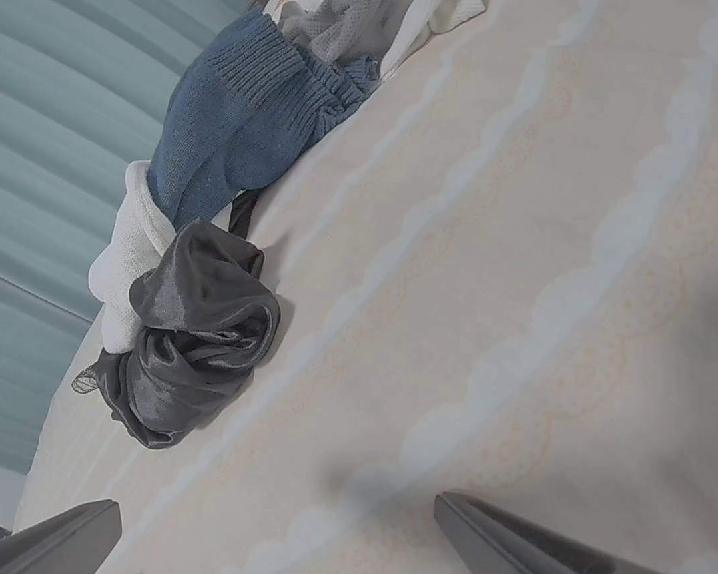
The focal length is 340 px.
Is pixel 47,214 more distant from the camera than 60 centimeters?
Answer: yep
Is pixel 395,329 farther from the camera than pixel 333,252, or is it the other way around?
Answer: pixel 333,252
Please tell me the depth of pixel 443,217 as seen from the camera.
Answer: around 15.3 centimeters
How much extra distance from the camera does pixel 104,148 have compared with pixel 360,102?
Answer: around 83.1 centimeters
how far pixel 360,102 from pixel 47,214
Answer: around 154.3 centimeters
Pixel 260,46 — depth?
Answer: around 23.6 centimeters
